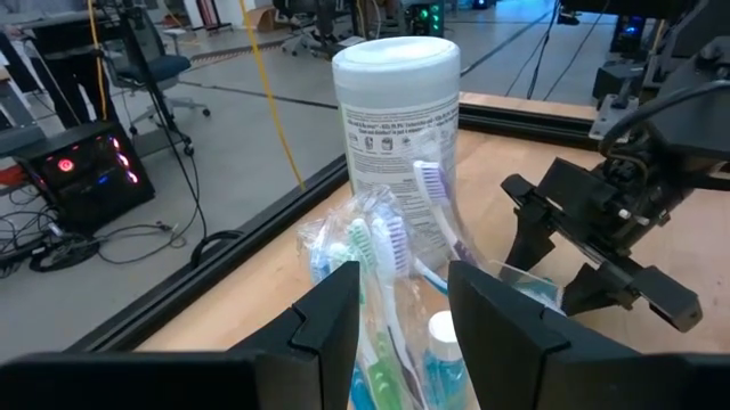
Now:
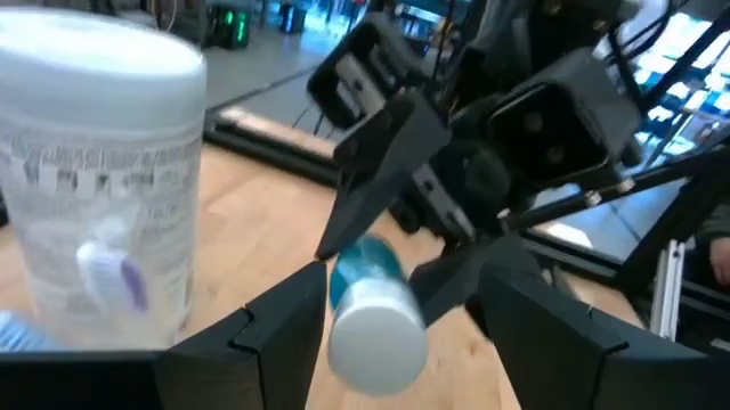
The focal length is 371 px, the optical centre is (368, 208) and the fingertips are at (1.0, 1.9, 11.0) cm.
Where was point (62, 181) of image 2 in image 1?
[384, 146]
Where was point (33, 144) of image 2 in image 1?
[370, 124]
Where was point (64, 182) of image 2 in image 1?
[385, 146]
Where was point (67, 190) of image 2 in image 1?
[387, 151]
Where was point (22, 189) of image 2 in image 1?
[363, 154]
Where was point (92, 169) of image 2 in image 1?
[401, 135]
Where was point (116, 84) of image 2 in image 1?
[413, 74]
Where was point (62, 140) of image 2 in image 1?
[385, 117]
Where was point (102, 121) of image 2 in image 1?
[405, 101]
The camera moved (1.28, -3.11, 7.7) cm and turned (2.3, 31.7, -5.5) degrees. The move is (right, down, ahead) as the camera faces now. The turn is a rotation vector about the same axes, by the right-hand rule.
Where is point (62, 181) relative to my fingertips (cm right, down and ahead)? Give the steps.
In image 1: (384, 146)
Lens distortion: small
Without the rotation = (384, 146) rotated by (-2.3, -31.7, 5.5) degrees = (168, 145)
Disparity in x = 168 - 62 = 106 px
Pixels from centre = 168 - 368 = -200 px
Depth = (focal length · move right - pixels from centre · move ahead) / disparity = (371 · 1.28 - (-200) · 7.7) / 106 = (474.88 - (-1540)) / 106 = 2014.88 / 106 = 19.0 cm
Right of the camera ≈ -15.9 cm
Down from the camera ≈ -1.4 cm
Offset = (right, down, depth) - fingertips = (-15.9, -1.4, 19.0) - (1.0, 1.9, 11.0) = (-16.9, -3.3, 8.0) cm
Would the fingertips close on that exact spot? no
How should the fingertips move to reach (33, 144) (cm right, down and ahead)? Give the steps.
In image 1: (370, 124)
Lens distortion: small
Without the rotation = (370, 124) rotated by (-2.3, -31.7, 5.5) degrees = (153, 117)
Disparity in x = 153 - 33 = 120 px
Pixels from centre = 153 - 368 = -215 px
Depth = (focal length · move right - pixels from centre · move ahead) / disparity = (371 · 1.28 - (-215) · 7.7) / 120 = (474.88 - (-1655.5)) / 120 = 2130.38 / 120 = 17.8 cm
Right of the camera ≈ -16.3 cm
Down from the camera ≈ -3.1 cm
Offset = (right, down, depth) - fingertips = (-16.3, -3.1, 17.8) - (1.0, 1.9, 11.0) = (-17.3, -5.0, 6.8) cm
Would the fingertips close on that exact spot? no
